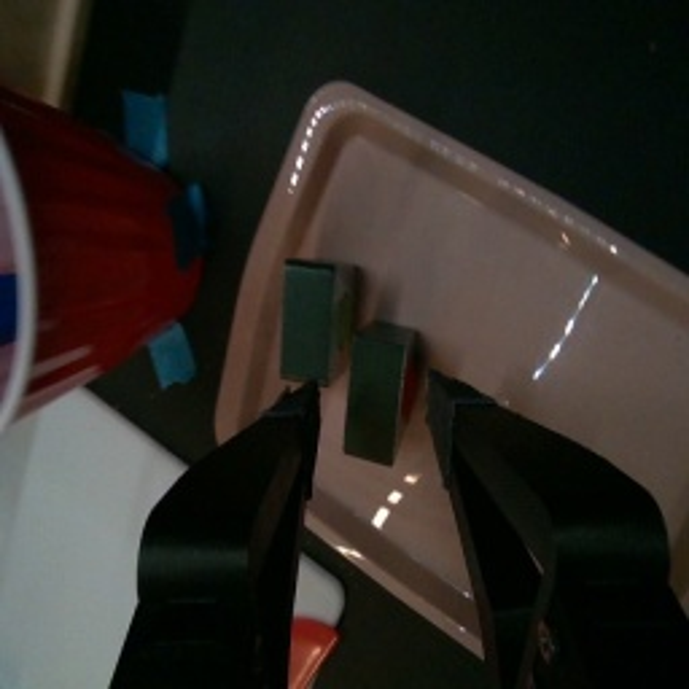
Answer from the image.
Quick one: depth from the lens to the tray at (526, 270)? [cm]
19.8 centimeters.
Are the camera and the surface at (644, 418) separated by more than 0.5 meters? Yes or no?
No.
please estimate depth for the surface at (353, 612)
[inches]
9.3 inches.
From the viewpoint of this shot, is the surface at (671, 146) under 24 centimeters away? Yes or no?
Yes.
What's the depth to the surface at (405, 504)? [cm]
22.1 centimeters.
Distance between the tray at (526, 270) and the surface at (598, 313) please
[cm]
3.5 centimeters.
